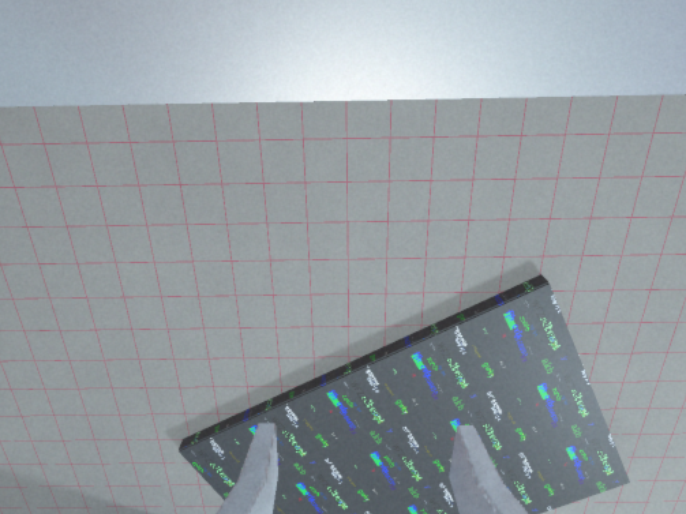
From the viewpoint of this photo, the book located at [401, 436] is 28.4 centimeters away.
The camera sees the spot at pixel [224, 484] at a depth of 29.9 centimeters.
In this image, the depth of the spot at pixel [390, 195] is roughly 23.7 centimeters.
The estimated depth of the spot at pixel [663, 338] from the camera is 27.0 centimeters.
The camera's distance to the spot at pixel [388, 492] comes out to 30.2 centimeters.
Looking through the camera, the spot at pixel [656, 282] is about 25.6 centimeters away.
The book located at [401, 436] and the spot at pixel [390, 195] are 14.9 centimeters apart.
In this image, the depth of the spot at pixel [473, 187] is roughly 23.6 centimeters.
